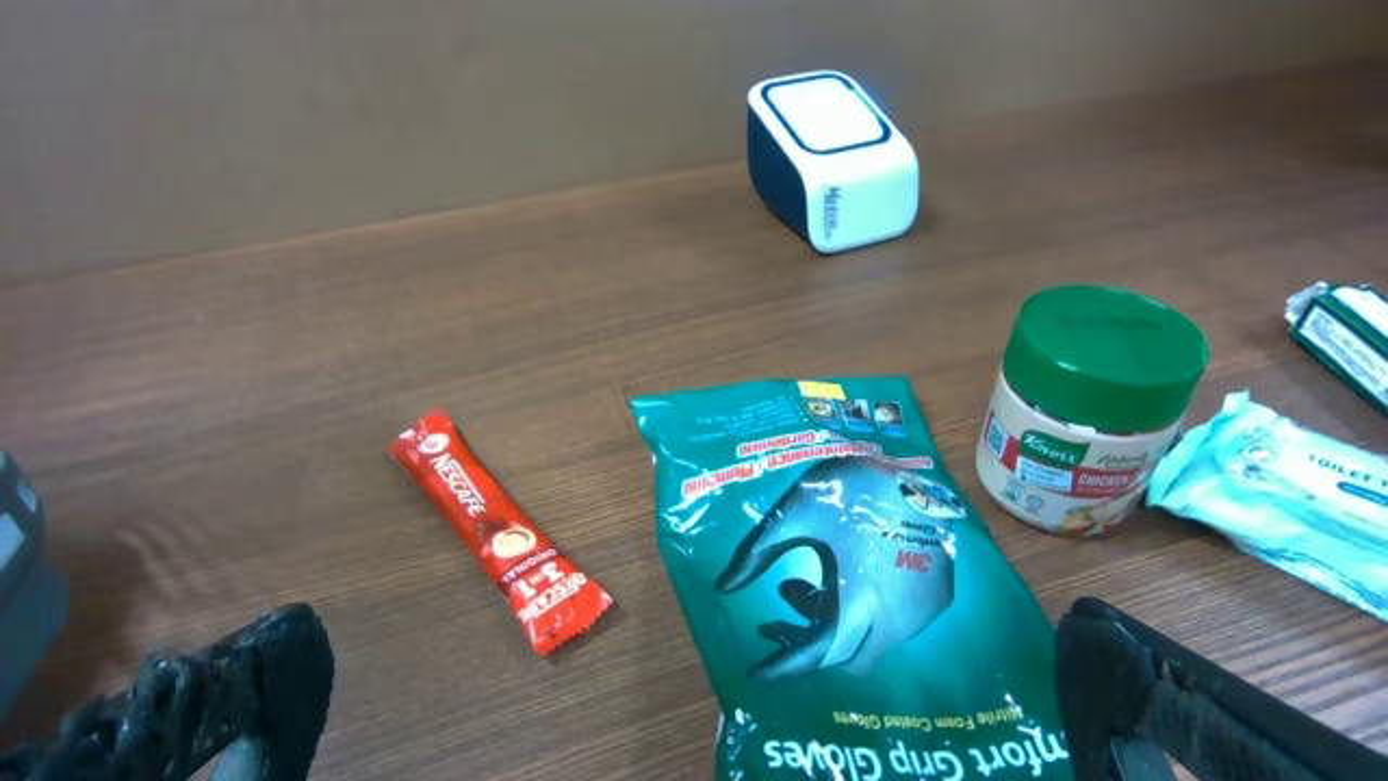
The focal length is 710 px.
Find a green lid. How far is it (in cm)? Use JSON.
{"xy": [1107, 359], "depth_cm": 25.5}
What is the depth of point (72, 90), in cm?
47.3
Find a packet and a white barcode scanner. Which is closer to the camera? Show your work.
Packet: at (870, 625), depth ≈ 24.4 cm
White barcode scanner: at (831, 155), depth ≈ 46.7 cm
Compare the depths: 24.4 < 46.7
Answer: packet
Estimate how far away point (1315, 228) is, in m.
0.485
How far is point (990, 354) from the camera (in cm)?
39.5
